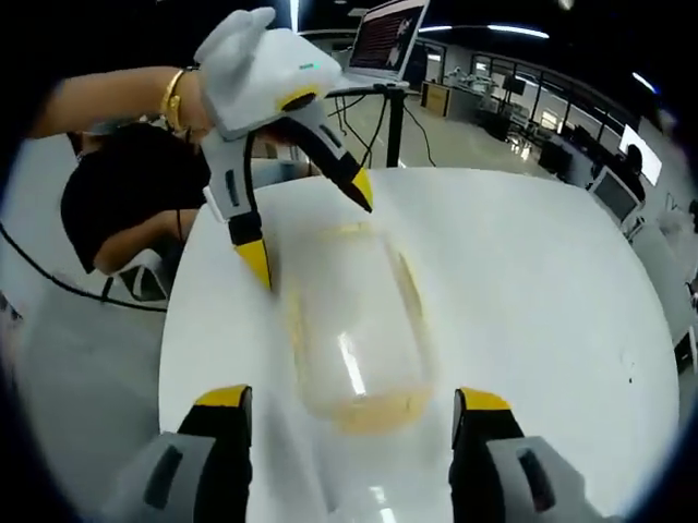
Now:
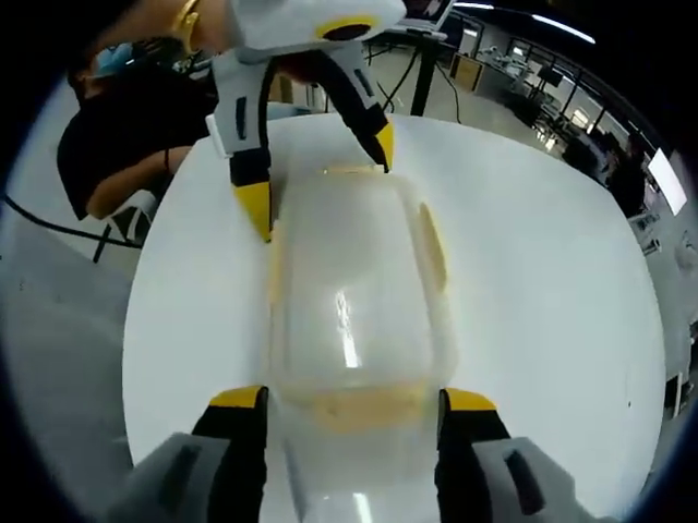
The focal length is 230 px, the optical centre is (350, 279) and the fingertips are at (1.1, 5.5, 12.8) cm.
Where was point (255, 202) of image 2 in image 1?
[254, 257]
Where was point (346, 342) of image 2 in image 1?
[353, 365]
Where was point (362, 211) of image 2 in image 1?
[350, 256]
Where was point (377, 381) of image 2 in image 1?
[380, 393]
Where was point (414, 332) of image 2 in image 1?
[404, 352]
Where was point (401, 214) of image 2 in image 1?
[384, 256]
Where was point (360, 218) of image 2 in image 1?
[349, 262]
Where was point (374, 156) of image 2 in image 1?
[355, 198]
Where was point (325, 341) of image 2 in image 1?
[336, 366]
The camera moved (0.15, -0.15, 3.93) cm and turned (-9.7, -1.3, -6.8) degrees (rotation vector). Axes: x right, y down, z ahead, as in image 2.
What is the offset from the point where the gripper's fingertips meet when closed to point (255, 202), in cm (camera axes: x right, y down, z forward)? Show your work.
Same point in image 1: (254, 257)
Lens distortion: too large to triangulate
Depth by eye ~ 13.7 cm
Right of the camera ~ -6.3 cm
Down from the camera ~ -5.2 cm
From the fingertips = (right, down, depth) - fingertips = (-6.3, -5.2, 13.7) - (1.1, 5.5, 12.8) = (-7.4, -10.7, 0.9) cm
Between the fingers? no
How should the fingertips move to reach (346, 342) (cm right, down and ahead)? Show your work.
Same point in image 1: (353, 365)
Lens distortion: too large to triangulate
Depth by eye ~ 13.6 cm
Right of the camera = (x - centre x) * depth / focal length = (346 - 350) * 13.6 / 230 = -0.2 cm
Down from the camera = (y - centre y) * depth / focal length = (342 - 279) * 13.6 / 230 = 3.7 cm
From the fingertips = (right, down, depth) - fingertips = (-0.2, 3.7, 13.6) - (1.1, 5.5, 12.8) = (-1.3, -1.8, 0.8) cm
Between the fingers? maybe
